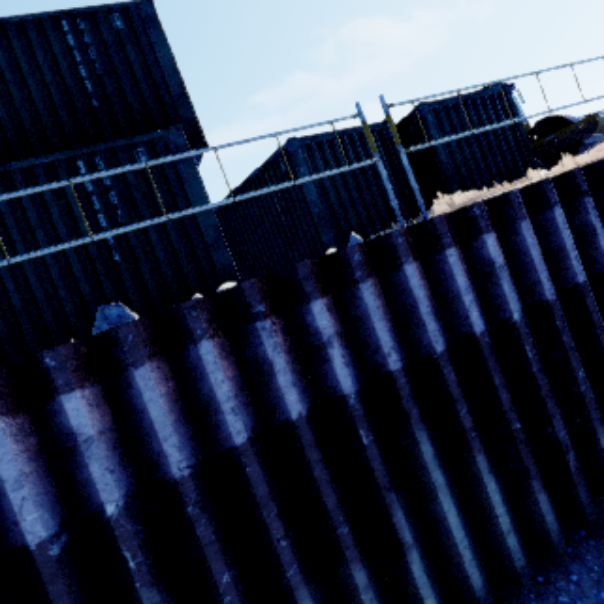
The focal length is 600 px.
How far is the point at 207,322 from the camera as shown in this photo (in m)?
5.12

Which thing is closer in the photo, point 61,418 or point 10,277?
point 61,418

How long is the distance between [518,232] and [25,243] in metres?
6.13

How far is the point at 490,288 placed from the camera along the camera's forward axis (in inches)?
236

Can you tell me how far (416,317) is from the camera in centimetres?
567

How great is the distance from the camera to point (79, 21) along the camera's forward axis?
397 inches

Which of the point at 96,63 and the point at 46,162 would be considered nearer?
the point at 46,162

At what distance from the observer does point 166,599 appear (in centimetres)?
483

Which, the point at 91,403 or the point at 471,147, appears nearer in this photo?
the point at 91,403

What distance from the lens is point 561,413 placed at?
614cm

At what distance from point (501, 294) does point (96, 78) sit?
7504 mm

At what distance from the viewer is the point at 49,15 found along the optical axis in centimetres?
998

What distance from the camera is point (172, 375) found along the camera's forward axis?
511 centimetres

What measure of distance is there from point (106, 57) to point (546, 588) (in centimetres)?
973

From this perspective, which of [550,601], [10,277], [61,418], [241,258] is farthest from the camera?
[241,258]

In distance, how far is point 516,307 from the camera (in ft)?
19.6

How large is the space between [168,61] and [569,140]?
10.7m

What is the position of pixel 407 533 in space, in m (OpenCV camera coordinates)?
(0.98, 2.06, 5.38)

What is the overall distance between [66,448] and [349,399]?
219 centimetres

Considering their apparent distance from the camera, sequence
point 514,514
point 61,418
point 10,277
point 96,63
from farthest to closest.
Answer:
point 96,63 → point 10,277 → point 514,514 → point 61,418

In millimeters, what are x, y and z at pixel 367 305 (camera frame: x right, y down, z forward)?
(639, 27, 5493)

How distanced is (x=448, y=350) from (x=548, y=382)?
126 cm

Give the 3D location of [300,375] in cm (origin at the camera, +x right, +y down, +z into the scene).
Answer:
(3, 63, 536)
